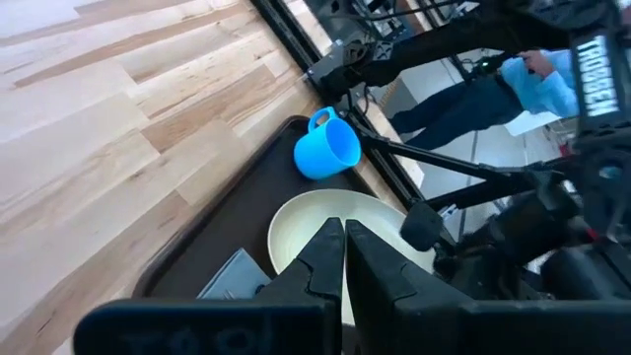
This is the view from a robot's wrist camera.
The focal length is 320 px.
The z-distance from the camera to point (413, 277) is 6.7 cm.
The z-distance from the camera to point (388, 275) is 6.8 cm.
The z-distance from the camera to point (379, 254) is 7.8 cm.
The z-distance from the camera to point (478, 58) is 167.4 cm.
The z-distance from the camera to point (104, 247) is 33.5 cm.
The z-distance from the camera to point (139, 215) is 36.9 cm.
